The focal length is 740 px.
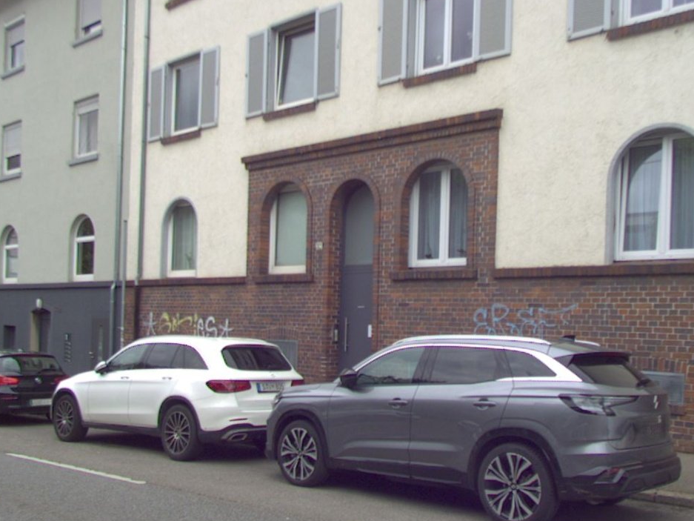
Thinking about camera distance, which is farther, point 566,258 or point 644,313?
point 566,258

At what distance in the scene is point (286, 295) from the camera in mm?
14193

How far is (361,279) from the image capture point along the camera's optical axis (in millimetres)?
13488

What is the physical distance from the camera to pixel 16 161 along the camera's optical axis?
2289 centimetres

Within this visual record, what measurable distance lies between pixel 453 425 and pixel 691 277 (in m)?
4.63

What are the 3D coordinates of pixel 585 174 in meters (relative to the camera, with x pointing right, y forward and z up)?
(3.36, 10.52, 1.17)

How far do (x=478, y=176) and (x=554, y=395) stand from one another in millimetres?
6157

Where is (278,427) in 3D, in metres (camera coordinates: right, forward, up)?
(-0.75, 8.09, -1.80)

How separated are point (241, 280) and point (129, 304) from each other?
4.24 m

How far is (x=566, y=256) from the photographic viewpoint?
1059cm

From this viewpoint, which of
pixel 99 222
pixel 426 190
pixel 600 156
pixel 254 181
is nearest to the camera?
pixel 600 156

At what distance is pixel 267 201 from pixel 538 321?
251 inches

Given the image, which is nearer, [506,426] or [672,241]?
[506,426]

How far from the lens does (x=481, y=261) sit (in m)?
11.4

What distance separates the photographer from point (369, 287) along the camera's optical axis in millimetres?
13286

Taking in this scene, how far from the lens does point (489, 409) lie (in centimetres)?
625

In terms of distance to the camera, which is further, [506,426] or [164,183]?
[164,183]

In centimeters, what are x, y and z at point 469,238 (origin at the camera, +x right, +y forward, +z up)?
(205, 1237, 36)

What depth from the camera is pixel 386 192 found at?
12.9 meters

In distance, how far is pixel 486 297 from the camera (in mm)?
11331

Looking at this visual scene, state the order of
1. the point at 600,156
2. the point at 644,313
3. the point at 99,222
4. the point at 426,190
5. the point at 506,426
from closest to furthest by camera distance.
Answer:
the point at 506,426
the point at 644,313
the point at 600,156
the point at 426,190
the point at 99,222

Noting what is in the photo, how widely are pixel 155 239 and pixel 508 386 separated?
12522 mm

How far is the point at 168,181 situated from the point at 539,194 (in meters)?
9.32
